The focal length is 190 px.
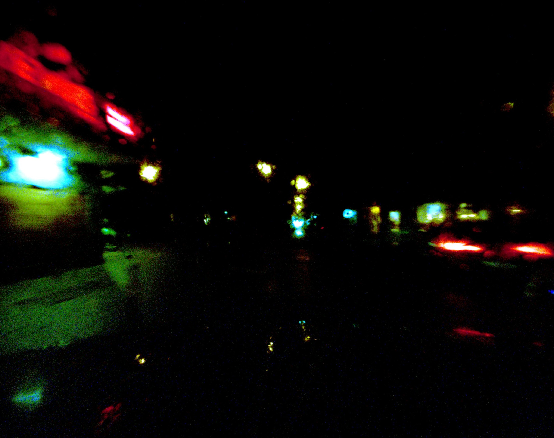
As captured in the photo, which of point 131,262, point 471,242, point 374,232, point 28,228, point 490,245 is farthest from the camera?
point 374,232

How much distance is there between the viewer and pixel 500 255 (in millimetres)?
4076

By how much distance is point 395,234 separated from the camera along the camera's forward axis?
2076cm

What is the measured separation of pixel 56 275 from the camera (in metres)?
5.56

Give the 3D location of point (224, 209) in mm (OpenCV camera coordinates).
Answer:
(-9392, -2076, 34043)

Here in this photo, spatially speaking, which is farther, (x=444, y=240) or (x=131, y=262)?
(x=131, y=262)

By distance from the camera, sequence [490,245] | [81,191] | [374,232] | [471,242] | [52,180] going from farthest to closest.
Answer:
[374,232]
[81,191]
[52,180]
[471,242]
[490,245]

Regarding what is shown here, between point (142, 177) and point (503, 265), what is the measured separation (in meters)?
56.7

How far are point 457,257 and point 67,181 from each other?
10.9 metres

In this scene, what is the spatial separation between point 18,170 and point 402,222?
24.4 m

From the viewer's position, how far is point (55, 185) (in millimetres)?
5590

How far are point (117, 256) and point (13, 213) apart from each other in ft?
13.5

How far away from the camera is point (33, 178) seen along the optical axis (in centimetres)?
509

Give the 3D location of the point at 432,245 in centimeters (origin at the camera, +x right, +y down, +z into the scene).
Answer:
(474, 75, 598)

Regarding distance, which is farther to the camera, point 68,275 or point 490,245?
point 68,275

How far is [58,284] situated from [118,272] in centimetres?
132

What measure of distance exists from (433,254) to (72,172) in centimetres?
1120

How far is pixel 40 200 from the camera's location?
5.28 m

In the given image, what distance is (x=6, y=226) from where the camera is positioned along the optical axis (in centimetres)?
465

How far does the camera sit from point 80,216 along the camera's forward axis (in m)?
6.23

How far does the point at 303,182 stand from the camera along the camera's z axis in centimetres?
3783

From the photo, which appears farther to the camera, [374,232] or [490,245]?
[374,232]

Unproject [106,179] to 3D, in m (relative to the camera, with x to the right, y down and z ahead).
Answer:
(-7.34, -1.79, 8.35)
